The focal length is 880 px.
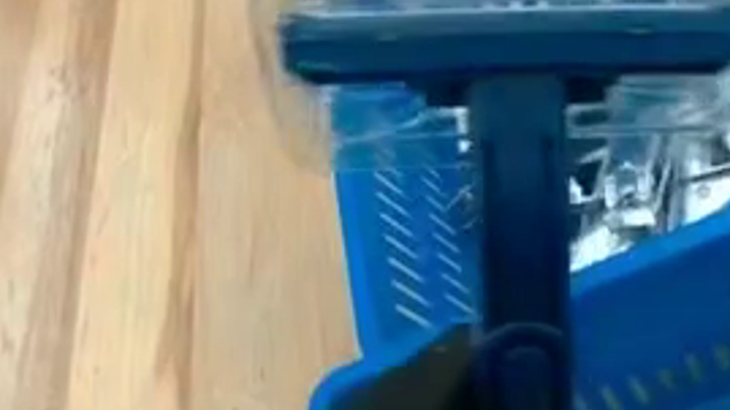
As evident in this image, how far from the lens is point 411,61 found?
0.080 meters

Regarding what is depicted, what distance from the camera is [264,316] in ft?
0.942

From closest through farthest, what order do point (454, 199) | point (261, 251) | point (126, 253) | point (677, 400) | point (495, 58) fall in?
point (495, 58)
point (677, 400)
point (454, 199)
point (261, 251)
point (126, 253)

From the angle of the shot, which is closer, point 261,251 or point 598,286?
point 598,286

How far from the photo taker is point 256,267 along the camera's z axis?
300 mm

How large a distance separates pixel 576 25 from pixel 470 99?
12 mm

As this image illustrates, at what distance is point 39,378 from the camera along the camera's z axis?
32.0 centimetres

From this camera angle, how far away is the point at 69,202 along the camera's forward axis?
0.365 m

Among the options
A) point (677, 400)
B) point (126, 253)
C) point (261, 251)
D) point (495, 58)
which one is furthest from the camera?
point (126, 253)

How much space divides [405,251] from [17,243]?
0.656ft

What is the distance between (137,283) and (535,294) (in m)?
0.257

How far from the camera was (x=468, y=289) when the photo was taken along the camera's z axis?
241 mm

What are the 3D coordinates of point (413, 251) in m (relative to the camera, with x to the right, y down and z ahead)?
(0.013, 0.012, 0.225)

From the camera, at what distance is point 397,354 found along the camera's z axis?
0.184 metres

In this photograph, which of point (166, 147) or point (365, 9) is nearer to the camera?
point (365, 9)

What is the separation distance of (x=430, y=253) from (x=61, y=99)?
0.234 metres

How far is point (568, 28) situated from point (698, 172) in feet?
0.496

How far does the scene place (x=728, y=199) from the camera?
20.8 centimetres

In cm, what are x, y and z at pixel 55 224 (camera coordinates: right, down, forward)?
(-11.3, 0.7, 36.1)

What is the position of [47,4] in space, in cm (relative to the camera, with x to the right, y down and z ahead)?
(-14.7, -9.6, 45.9)

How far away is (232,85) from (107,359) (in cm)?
11.3

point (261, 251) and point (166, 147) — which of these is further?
point (166, 147)

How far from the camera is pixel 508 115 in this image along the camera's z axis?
80mm
